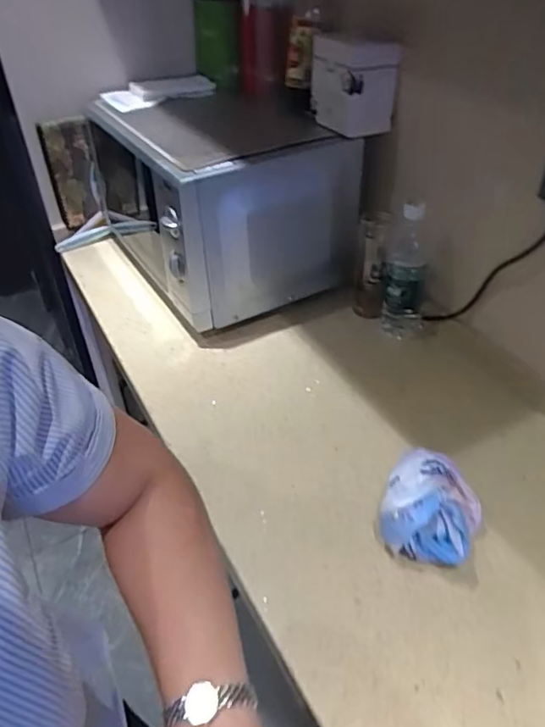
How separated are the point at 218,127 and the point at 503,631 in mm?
905

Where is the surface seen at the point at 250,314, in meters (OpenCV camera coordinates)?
(-0.037, -0.083, 0.942)

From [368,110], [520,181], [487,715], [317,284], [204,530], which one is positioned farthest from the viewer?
[317,284]

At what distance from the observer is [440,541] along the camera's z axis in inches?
23.31

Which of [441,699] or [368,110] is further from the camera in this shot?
[368,110]

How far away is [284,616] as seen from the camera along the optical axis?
0.571m

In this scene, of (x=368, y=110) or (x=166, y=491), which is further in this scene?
(x=368, y=110)

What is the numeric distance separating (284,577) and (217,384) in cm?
33.9

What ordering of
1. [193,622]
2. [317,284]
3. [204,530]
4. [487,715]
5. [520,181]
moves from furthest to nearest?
[317,284]
[520,181]
[487,715]
[204,530]
[193,622]

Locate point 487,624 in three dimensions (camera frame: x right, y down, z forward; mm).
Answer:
(215, 262, 556)

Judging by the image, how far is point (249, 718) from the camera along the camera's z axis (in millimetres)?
304

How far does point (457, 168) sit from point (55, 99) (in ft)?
2.571

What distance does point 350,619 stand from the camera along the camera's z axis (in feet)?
1.863

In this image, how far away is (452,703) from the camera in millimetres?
497

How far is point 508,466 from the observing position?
72.5cm

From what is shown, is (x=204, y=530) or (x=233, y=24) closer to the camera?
(x=204, y=530)

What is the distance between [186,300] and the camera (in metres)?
0.908

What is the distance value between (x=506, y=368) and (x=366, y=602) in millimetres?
418

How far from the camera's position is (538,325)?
2.509 ft

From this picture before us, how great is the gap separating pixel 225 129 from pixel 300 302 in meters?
0.358

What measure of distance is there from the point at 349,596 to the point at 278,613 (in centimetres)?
7.9

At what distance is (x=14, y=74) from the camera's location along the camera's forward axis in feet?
3.541

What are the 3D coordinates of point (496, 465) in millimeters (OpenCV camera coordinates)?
(295, 135, 731)
